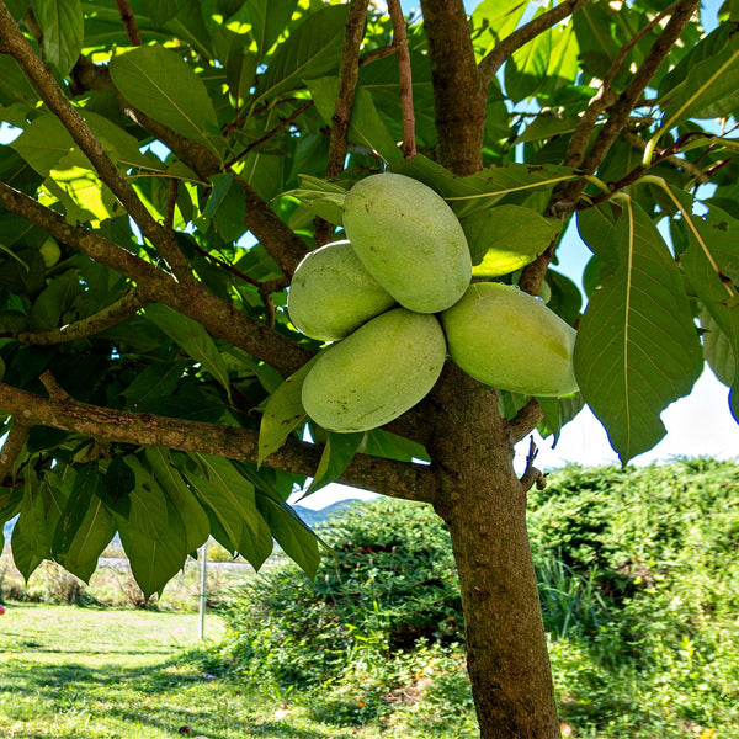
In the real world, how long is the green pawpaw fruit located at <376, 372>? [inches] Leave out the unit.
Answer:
4.1
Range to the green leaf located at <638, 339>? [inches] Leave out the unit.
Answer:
31.9
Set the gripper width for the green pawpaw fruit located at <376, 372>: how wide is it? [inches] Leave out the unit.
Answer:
2.5
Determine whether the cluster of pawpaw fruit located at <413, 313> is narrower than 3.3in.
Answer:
No
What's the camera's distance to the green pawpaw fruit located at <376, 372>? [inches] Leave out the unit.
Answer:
28.7
